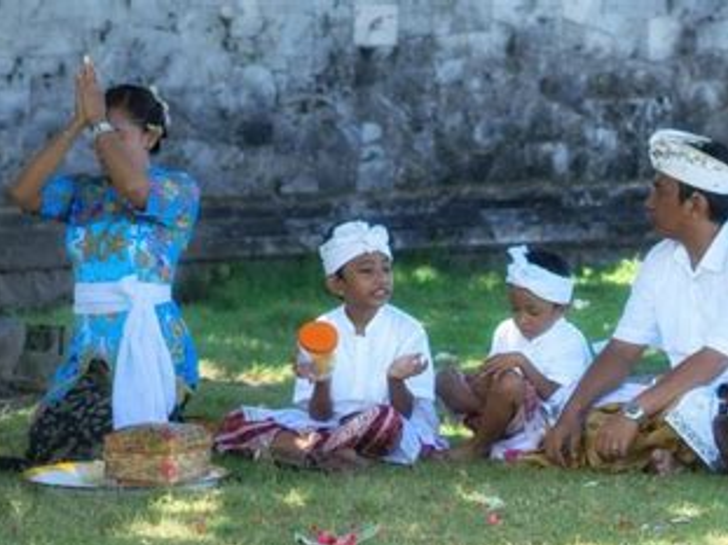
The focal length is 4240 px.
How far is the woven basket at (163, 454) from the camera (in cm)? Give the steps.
Endpoints: (102, 454), (211, 454)
Actual span: about 37.3 cm
Span in pixels = 211 - 102 = 109 px
Depth = focal length * actual span / span in pixels = 4240 * 37.3 / 109 = 1450.9 cm
